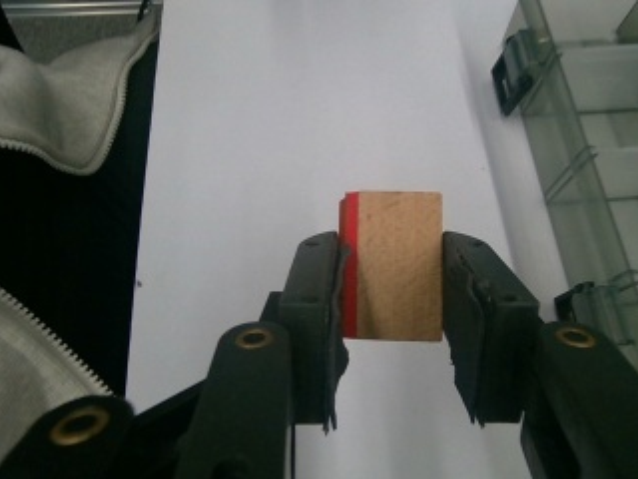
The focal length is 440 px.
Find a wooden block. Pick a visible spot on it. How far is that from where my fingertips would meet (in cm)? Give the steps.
Where the fingertips would meet: pixel (388, 264), depth ≈ 11.2 cm
Wooden block: pixel (391, 222), depth ≈ 8.7 cm
Ahead = object depth - fingertip depth = 8.7 - 11.2 = -2.5 cm
Right of the fingertips ≈ -0.1 cm
Down from the fingertips ≈ -1.0 cm
Total distance = √(ahead² + right² + down²) = √((-2.5)² + (-0.1)² + (-1.0)²) = 2.7 cm
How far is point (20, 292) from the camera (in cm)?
20.9
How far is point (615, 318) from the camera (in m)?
0.14
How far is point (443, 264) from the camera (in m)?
0.09
